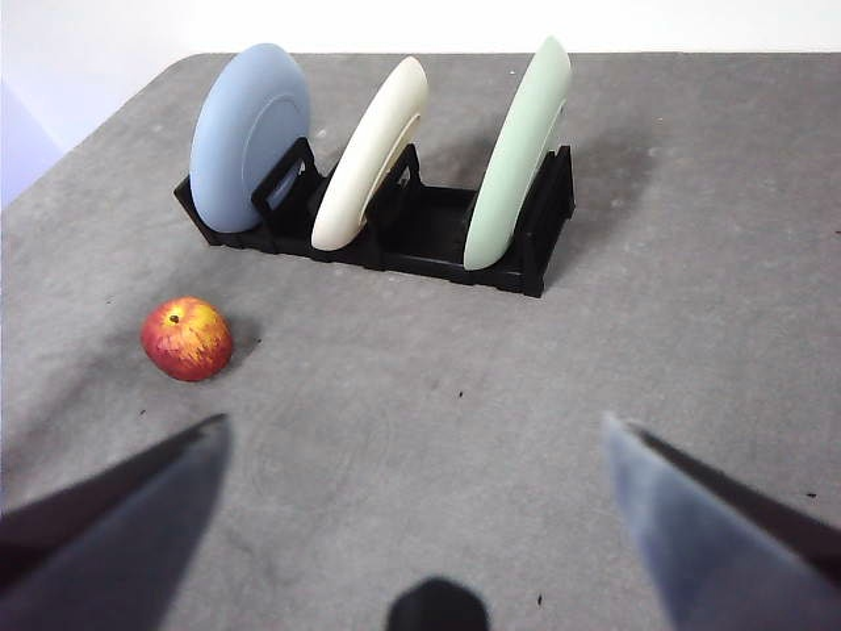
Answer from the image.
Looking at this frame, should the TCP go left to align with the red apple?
yes
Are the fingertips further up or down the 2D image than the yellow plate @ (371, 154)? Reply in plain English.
The fingertips are further down in the 2D image.
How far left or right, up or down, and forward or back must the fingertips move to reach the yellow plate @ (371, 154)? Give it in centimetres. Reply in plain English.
Approximately 4.7 cm left, 1.9 cm up and 37.5 cm forward.
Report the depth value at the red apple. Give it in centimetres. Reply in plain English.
It's 51.6 cm away.
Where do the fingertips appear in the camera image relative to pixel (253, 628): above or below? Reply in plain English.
The fingertips appear above pixel (253, 628) in the camera image.
